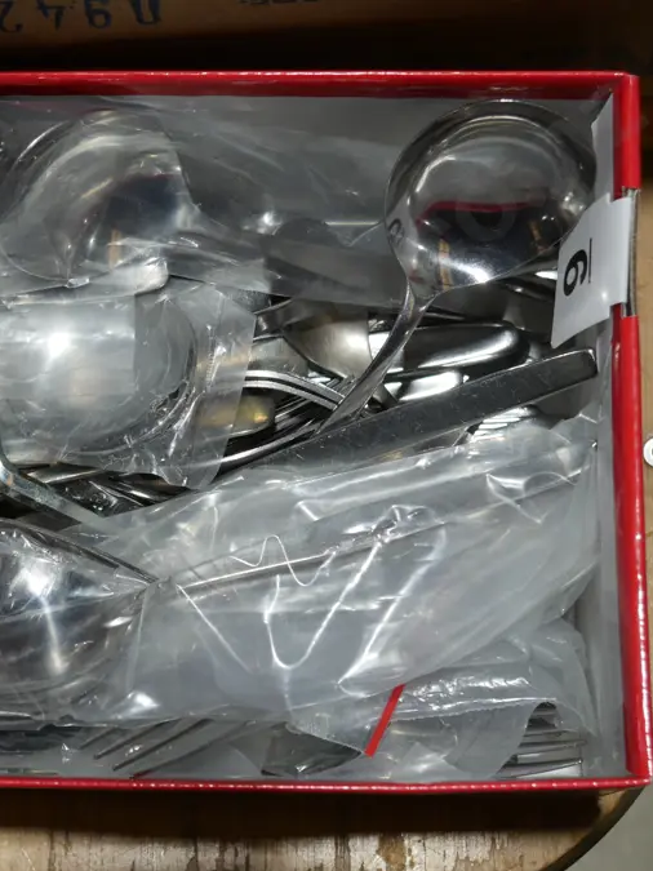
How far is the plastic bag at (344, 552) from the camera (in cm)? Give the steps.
Edge pixels: (94, 545), (597, 455)
Actual size ≈ 17.6 cm
Size in pixels = √((597 - 94)² + (545 - 455)²) = 511 px
Focal length ≈ 1910 px
Distance from the camera = focal length · actual size / size in pixels = 1910 · 17.6 / 511 = 65.8 cm
